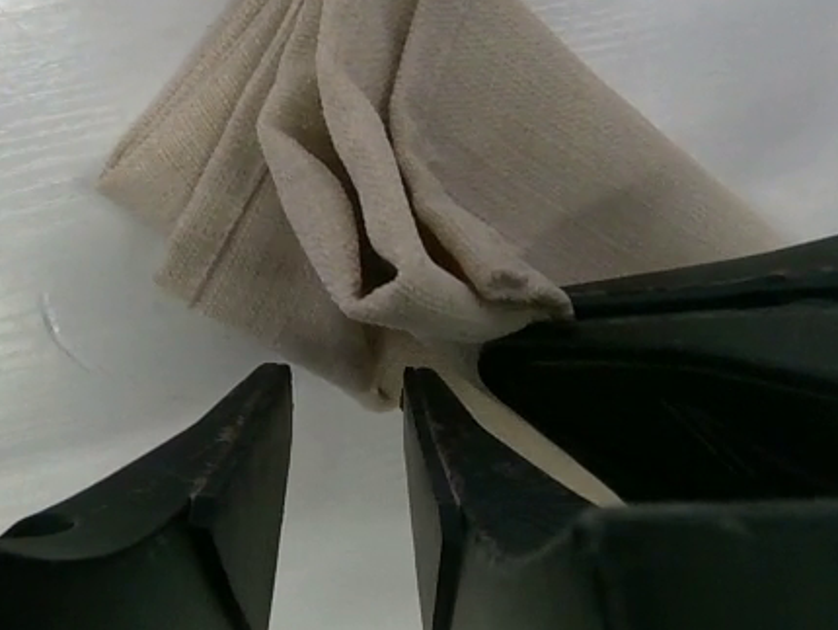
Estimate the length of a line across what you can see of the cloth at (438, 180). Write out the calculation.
True size ≈ 8.5 cm
Edges: (281, 350), (564, 46)
Size in the image = √((564 − 281)² + (350 − 46)²) = 415 px
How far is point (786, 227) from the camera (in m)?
0.196
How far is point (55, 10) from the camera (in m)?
0.136
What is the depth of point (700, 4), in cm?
16.8
